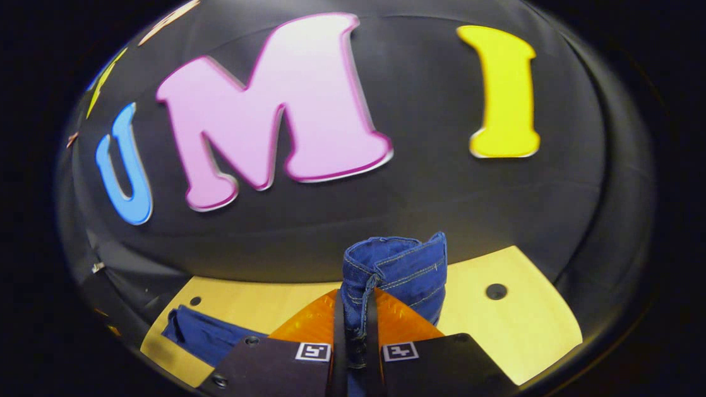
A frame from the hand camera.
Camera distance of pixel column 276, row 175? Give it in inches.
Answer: 10.5in
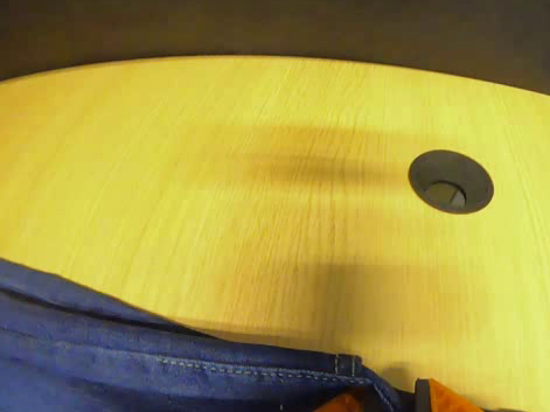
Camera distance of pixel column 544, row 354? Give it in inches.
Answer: 5.2in
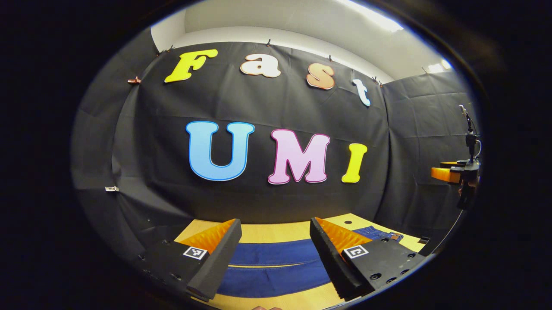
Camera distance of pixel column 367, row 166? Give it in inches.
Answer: 32.4in
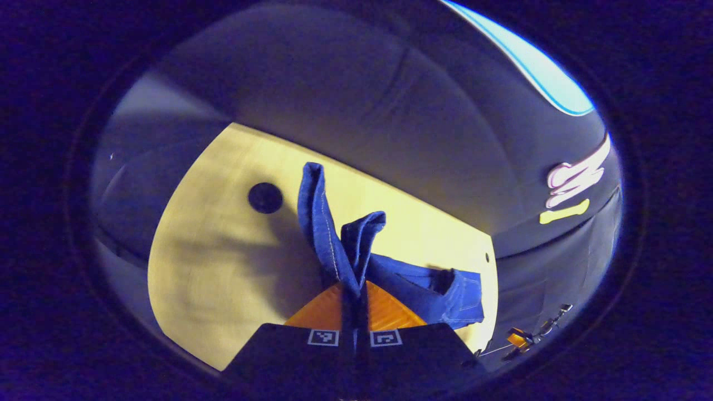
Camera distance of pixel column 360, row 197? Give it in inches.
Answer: 13.6in
